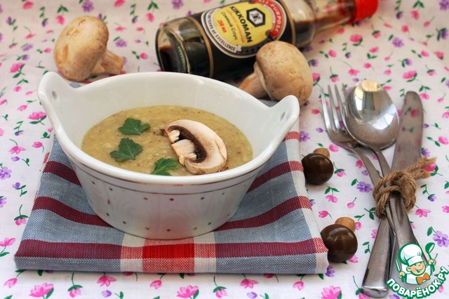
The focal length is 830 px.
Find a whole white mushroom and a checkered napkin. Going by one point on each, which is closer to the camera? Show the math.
Whole white mushroom: at (85, 50), depth ≈ 74.8 cm
Checkered napkin: at (221, 250), depth ≈ 57.5 cm
Comparison: 57.5 < 74.8
Closer to the camera: checkered napkin
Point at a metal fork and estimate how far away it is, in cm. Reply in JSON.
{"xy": [383, 231], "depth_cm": 60.8}
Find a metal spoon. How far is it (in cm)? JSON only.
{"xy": [375, 137], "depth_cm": 70.8}
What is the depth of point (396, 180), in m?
0.635
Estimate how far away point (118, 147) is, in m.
0.593
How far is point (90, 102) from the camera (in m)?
0.624
